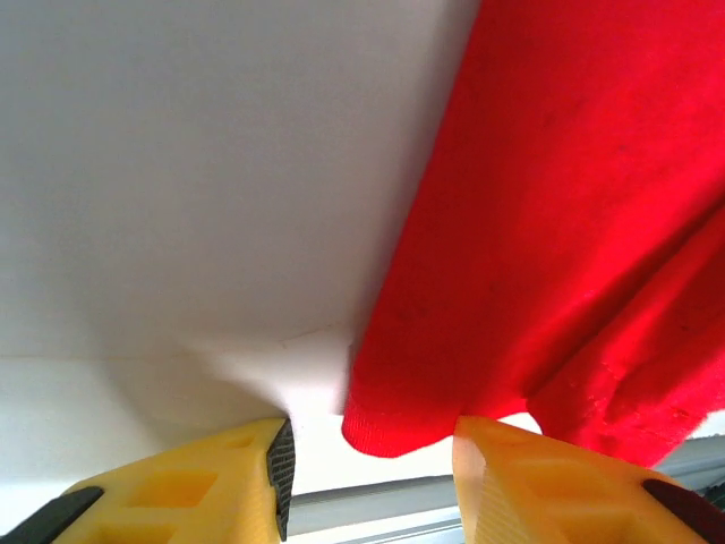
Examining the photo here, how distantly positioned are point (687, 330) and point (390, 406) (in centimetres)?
7.3

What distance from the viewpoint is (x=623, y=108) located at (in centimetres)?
6.3

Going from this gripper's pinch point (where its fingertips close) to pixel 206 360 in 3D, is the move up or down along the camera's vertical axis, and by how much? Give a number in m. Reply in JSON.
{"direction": "up", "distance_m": 0.020}

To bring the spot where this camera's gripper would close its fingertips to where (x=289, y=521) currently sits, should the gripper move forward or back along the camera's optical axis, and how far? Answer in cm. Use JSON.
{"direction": "forward", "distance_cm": 3.5}

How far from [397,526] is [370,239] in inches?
5.11

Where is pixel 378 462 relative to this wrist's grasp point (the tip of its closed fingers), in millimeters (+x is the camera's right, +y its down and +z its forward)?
(3, 15, 21)

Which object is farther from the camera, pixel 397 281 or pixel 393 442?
pixel 393 442

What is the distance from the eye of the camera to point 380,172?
0.058 metres

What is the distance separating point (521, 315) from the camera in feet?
0.283

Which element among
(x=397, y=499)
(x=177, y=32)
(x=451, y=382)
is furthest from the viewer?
(x=397, y=499)

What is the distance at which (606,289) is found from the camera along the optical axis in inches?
3.55

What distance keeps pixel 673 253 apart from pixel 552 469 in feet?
0.172

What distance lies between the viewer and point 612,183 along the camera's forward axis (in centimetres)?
7.1

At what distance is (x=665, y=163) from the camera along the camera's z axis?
0.236 feet

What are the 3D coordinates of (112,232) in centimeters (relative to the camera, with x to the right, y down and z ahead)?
(-3.0, -0.5, 5.3)

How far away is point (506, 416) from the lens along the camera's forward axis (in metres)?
0.112

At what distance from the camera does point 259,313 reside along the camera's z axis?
6.9 centimetres

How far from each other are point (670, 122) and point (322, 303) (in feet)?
0.197

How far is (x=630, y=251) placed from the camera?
8.4 centimetres

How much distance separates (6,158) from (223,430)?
0.060 metres

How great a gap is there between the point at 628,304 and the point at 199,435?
94 mm

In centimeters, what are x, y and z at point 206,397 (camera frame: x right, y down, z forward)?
(-2.8, 2.2, 7.8)

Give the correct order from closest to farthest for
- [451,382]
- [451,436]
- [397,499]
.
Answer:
[451,382]
[451,436]
[397,499]

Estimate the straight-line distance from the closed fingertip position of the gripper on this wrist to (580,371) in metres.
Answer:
0.052

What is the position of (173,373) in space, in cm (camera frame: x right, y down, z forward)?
(-3.1, 1.7, 7.2)

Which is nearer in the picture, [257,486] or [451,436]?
[257,486]
